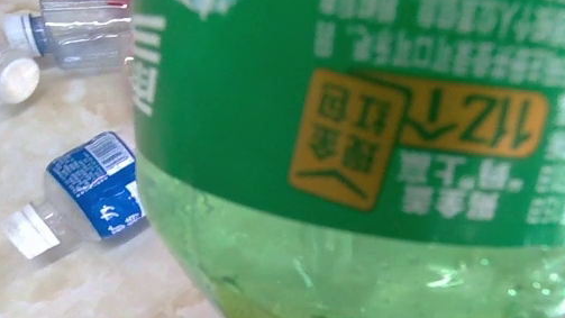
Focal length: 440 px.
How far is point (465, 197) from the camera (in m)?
0.05
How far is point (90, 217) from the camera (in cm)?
27.9
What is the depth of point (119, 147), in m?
0.29
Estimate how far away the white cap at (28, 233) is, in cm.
26.6
